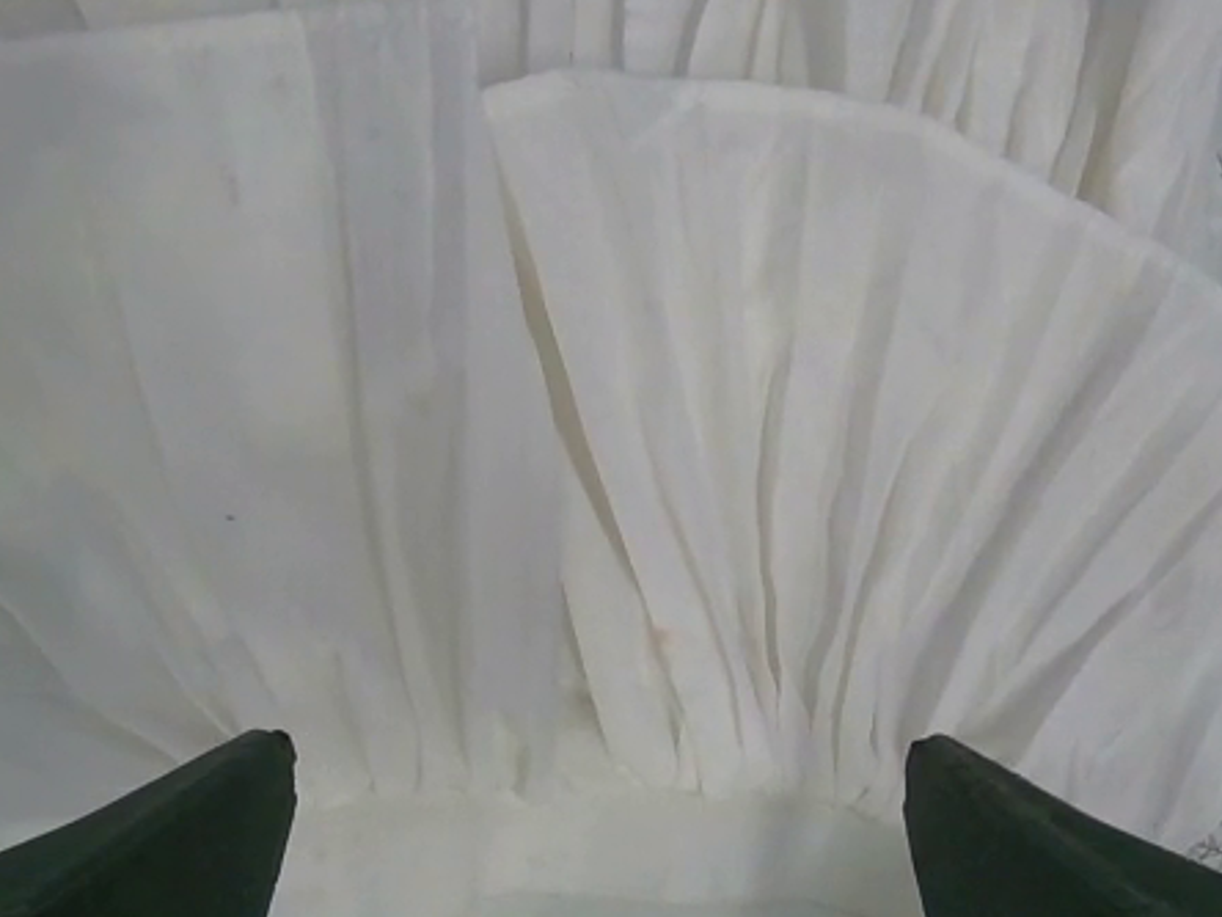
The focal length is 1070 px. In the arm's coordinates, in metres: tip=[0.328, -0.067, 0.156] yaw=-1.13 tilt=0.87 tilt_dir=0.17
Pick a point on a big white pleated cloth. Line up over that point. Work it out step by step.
Big white pleated cloth: at (623, 458)
Going straight down, the gripper lands at: (469, 682)
Error right in the picture: about 0.037 m
Error up in the picture: about 0.051 m
Picture right, in the arm's axes = (cos(yaw), sin(yaw)) = (cos(-1.13), sin(-1.13)) = (0.427, -0.904)
Picture up, in the arm's axes = (-sin(yaw), cos(yaw)) = (0.904, 0.427)
Move = error right * picture right + error up * picture up = 0.037 * (0.427, -0.904) + 0.051 * (0.904, 0.427) = (0.062, -0.012) m
Goal = tip + move = (0.328, -0.067) + (0.062, -0.012) = (0.390, -0.079) m
Length of the move = sqrt(0.062^2 + (-0.012)^2) = 0.063 m
Lined up to begin with (within 0.02 m)? 0.063 >= 0.02, so no
